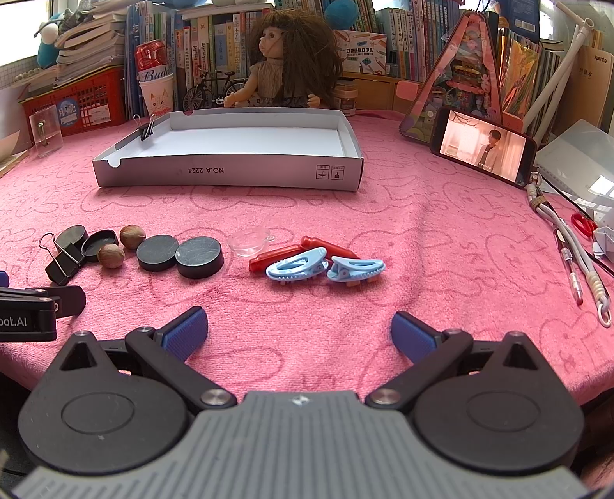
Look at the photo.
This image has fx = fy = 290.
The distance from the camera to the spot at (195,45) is 51 centimetres.
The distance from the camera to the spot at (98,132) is 51 centimetres.
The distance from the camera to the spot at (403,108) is 57 centimetres.
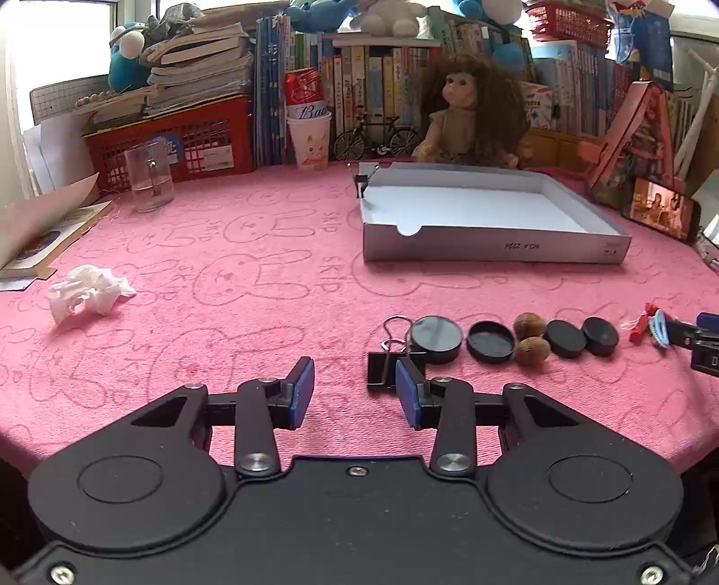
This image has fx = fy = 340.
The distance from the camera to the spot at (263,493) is 5 centimetres.
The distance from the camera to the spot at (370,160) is 59 centimetres.
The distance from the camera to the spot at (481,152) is 52 centimetres.
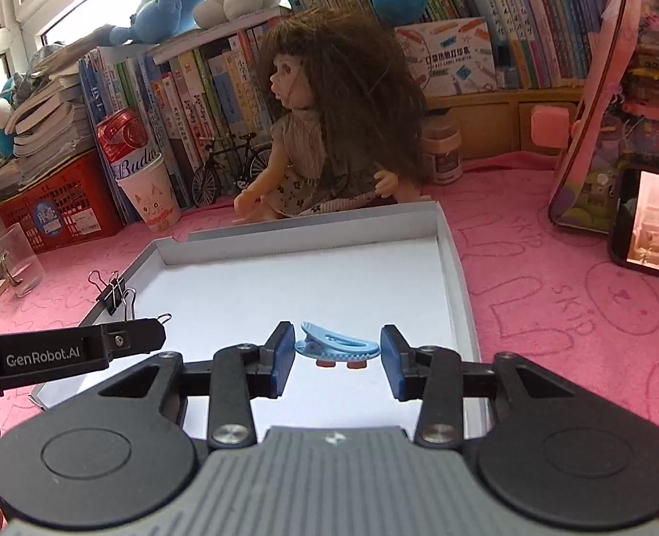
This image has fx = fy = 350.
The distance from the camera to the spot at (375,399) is 19 centimetres.
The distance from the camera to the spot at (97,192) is 50 centimetres.
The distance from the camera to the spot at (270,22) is 38 centimetres.
